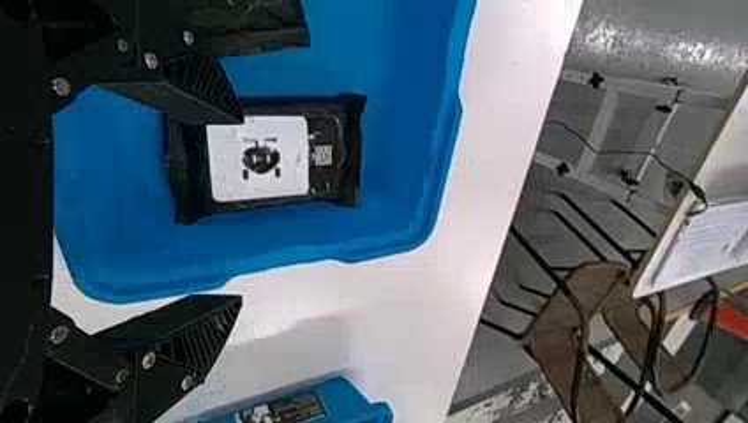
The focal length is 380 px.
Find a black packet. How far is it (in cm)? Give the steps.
Location: (256, 155)
Edges: (168, 166), (361, 147)
Size in pixels = sqrt((361 - 168)^2 + (166 - 147)^2) = 194 px
Physical size: about 13.4 cm
Depth = focal length * physical size / size in pixels = 380 * 13.4 / 194 = 26.2 cm
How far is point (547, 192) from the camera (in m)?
1.794
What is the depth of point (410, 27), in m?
0.276
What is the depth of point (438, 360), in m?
0.562
